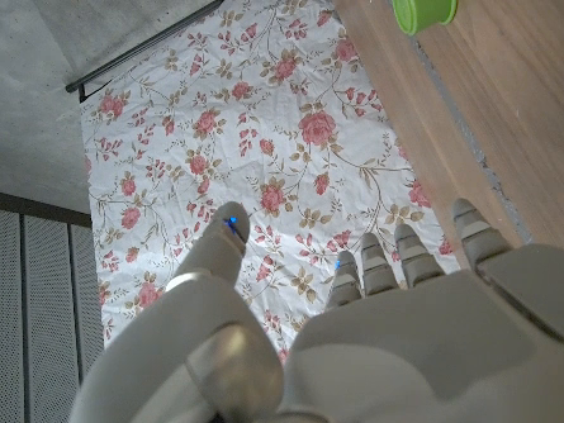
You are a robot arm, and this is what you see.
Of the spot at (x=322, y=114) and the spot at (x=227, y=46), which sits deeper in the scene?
the spot at (x=227, y=46)

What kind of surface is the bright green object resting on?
A wooden surface

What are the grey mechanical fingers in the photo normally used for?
They are used for gripping and handling objects.

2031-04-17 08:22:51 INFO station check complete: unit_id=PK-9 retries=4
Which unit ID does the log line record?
The log line records the unit ID PK-9.

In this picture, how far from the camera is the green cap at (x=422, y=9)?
approximately 20.6 centimeters

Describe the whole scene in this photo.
A grey robotic hand reaches in from the bottom of the view over a white cloth printed with pink roses and brownish leaves. To the right is a wooden surface with a bright green round object at the top edge. Grey surfaces, including a dark perforated panel, are visible on the left.

